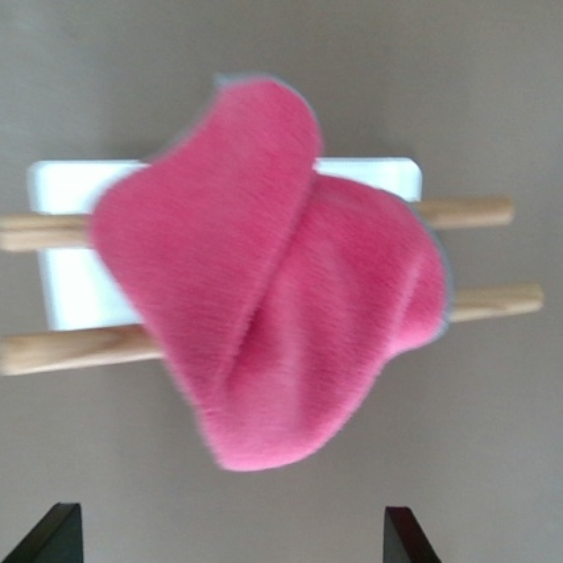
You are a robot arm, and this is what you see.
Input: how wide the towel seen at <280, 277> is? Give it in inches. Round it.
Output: Approximately 4 inches.
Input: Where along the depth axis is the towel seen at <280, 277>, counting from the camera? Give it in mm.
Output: Approximately 167 millimetres.
